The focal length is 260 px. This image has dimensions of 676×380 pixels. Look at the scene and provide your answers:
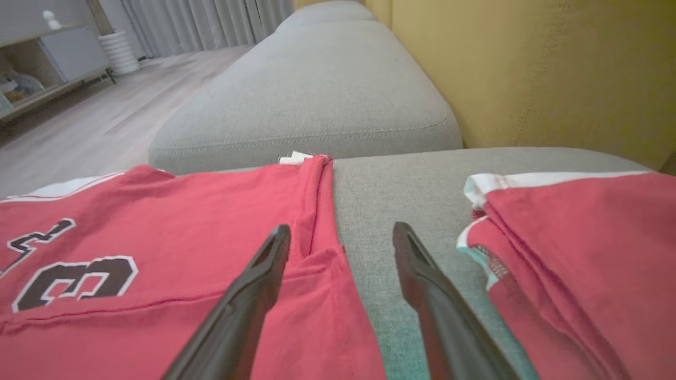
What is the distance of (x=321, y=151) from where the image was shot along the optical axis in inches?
15.75

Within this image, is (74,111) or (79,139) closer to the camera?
(79,139)

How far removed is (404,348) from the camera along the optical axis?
121mm

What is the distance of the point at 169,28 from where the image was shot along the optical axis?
2.888 meters

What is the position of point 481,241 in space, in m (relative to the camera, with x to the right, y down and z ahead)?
(0.068, 0.015, 0.123)

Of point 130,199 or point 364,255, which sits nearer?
point 364,255

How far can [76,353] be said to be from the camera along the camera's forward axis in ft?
0.395

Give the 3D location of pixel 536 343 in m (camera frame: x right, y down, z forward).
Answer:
(0.083, 0.056, 0.106)

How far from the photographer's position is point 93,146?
1.297 meters

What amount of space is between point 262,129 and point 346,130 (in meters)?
0.133

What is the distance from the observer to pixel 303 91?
0.463 meters

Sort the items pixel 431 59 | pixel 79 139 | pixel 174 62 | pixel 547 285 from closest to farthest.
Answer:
pixel 547 285 < pixel 431 59 < pixel 79 139 < pixel 174 62

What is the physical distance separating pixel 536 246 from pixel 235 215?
189 millimetres

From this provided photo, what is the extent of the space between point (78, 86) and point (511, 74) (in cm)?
339.7

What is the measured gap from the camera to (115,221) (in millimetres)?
200

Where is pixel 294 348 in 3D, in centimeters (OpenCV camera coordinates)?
(-2.0, 6.2, 11.7)

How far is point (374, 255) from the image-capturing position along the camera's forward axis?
0.163 meters

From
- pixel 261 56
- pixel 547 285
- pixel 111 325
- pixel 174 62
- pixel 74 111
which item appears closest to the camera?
pixel 547 285

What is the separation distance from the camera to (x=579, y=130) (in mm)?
345

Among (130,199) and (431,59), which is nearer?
(130,199)

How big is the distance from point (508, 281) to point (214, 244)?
173 millimetres

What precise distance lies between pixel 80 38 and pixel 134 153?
1745 mm

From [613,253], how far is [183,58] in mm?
3646
